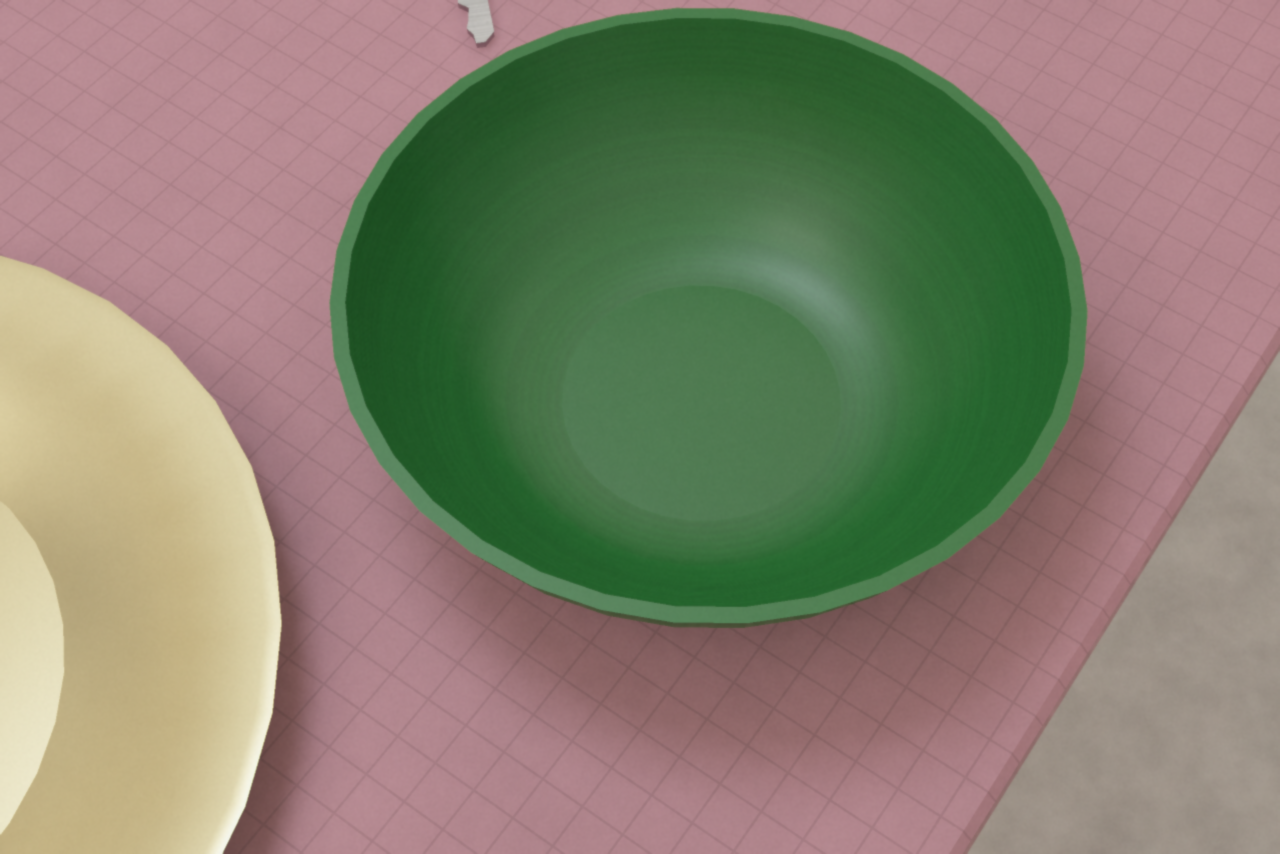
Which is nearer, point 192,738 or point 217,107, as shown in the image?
point 192,738

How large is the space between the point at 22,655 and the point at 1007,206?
0.702ft

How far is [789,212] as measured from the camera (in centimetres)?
37.9

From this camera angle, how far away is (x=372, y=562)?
0.35 meters

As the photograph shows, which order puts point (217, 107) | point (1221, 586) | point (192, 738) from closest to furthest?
point (192, 738)
point (217, 107)
point (1221, 586)

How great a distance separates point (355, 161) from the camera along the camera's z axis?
0.40 meters

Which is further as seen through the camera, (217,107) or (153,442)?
(217,107)

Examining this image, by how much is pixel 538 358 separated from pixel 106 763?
0.394 ft

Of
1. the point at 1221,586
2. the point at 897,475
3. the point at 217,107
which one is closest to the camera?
the point at 897,475

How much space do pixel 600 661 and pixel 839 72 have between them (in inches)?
5.29

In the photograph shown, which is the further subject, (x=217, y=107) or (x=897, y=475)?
(x=217, y=107)

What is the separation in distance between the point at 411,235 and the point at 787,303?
8.4 centimetres

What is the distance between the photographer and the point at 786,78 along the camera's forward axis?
1.213ft

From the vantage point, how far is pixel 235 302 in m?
0.38

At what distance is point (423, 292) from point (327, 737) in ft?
0.30

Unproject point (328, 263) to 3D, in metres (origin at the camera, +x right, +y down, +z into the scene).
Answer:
(-0.070, -0.037, 0.388)

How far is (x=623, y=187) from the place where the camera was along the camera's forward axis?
1.244ft

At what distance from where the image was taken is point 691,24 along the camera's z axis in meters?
0.36

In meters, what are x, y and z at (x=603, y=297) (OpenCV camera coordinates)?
(-0.008, -0.028, 0.377)

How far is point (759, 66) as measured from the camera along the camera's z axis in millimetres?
369

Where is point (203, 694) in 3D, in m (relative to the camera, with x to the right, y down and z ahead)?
(-0.081, 0.050, 0.318)

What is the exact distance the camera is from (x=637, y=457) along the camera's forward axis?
1.169 feet

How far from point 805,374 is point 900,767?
0.287ft
